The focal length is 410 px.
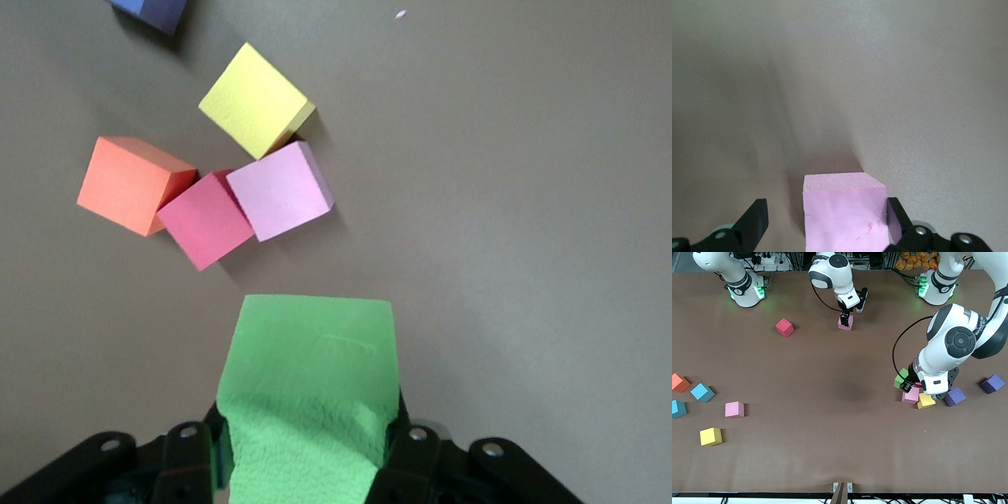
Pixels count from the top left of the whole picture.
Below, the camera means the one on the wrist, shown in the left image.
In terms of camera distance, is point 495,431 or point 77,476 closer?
point 77,476

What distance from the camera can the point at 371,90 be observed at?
0.35 metres

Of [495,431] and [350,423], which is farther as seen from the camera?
[495,431]

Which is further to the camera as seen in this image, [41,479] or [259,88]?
[259,88]

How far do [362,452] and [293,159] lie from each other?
237 mm

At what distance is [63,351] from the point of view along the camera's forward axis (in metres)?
0.43

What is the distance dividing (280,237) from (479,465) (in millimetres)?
311

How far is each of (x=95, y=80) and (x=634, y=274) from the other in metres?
0.53

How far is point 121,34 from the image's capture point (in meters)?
0.35

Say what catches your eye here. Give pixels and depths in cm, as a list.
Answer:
- yellow block (255, 100): 30.0 cm

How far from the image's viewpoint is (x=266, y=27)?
34.5 cm

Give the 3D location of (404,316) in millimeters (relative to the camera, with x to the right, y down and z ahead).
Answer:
(64, 60, 407)

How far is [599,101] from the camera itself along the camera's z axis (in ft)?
1.14

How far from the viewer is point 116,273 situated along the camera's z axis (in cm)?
40.7

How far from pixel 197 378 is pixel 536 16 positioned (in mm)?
466

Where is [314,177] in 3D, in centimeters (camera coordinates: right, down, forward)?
(-1.9, -6.2, 31.8)

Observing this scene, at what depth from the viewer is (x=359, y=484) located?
0.13m

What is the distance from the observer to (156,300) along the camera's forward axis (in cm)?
41.3
